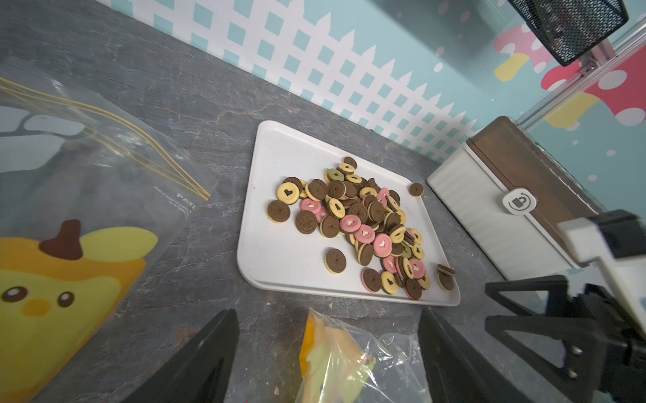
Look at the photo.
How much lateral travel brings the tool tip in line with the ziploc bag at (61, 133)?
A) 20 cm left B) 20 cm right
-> A
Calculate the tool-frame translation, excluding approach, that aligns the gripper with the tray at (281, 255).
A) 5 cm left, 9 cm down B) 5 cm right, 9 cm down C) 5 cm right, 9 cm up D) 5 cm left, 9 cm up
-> A
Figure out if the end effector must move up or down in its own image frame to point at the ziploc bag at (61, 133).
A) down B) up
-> B
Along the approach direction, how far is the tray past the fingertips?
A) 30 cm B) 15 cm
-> B
